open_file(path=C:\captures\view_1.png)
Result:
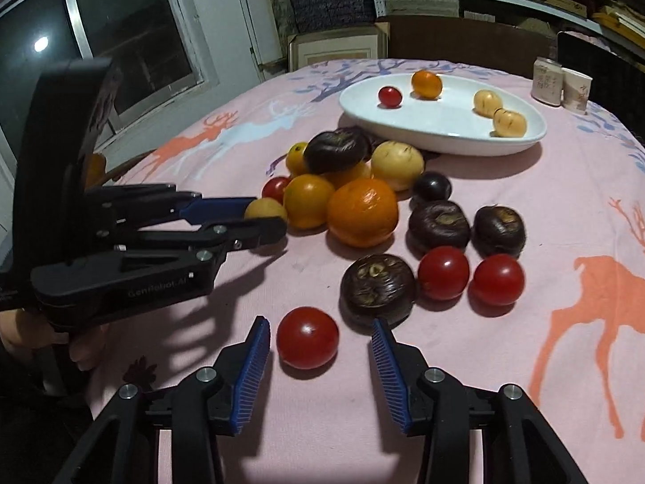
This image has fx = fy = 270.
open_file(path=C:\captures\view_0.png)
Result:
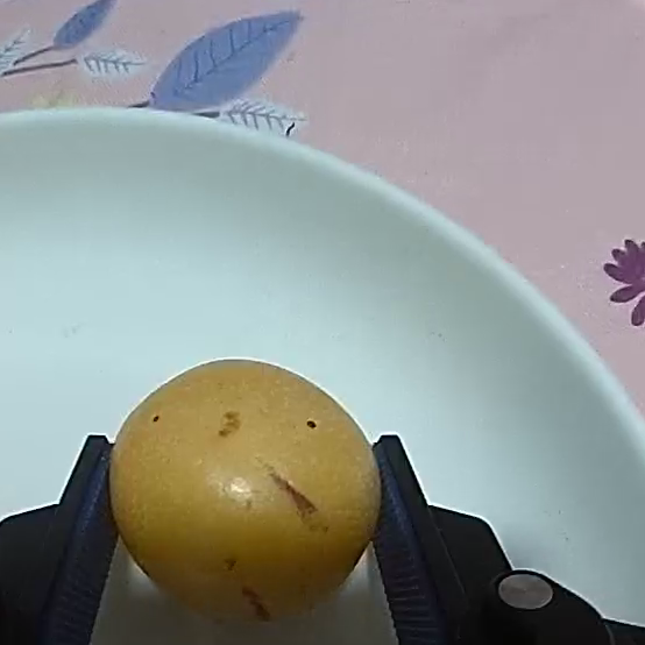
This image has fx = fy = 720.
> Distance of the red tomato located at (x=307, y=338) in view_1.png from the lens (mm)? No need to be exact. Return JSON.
{"result_mm": 118}
